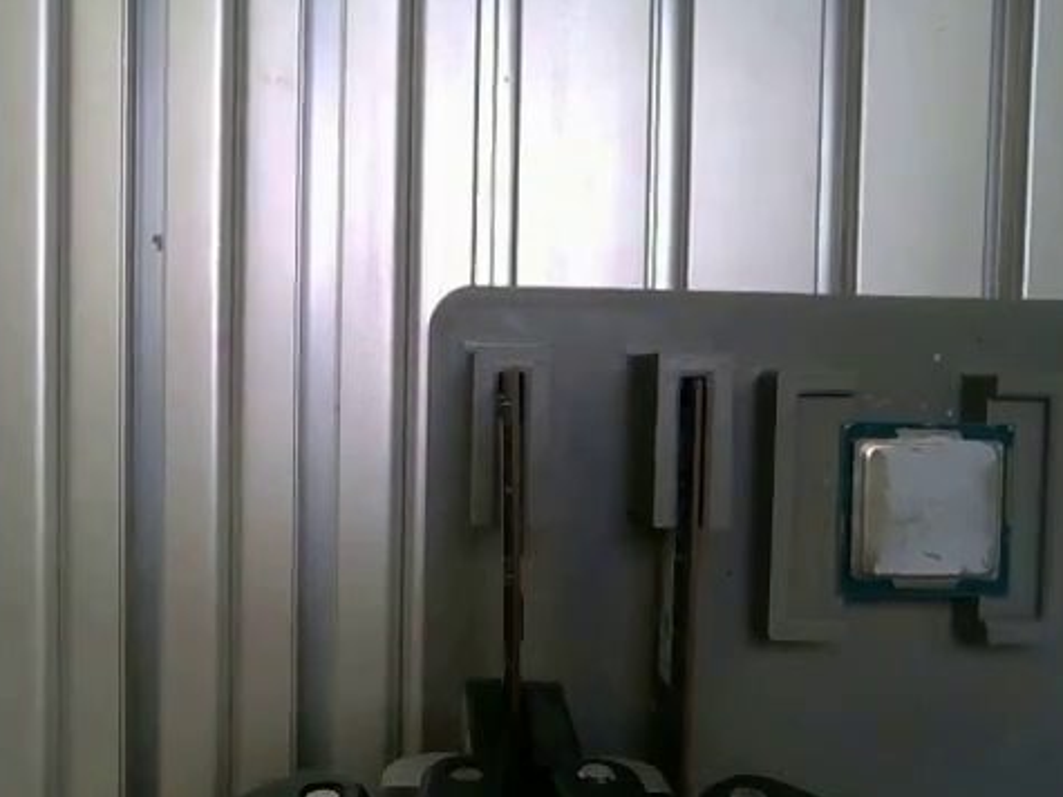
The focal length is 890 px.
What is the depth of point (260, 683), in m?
0.202
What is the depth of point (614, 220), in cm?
20.0
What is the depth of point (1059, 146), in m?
0.201
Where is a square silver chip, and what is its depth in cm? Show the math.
Pixel: (927, 504)
Edge pixels: (927, 430), (927, 585)
Size in pixels = 585 − 430 = 155 px
Real size ≈ 3.3 cm
Distance from the camera = focal length × real size / size in pixels = 890 × 3.3 / 155 = 18.9 cm
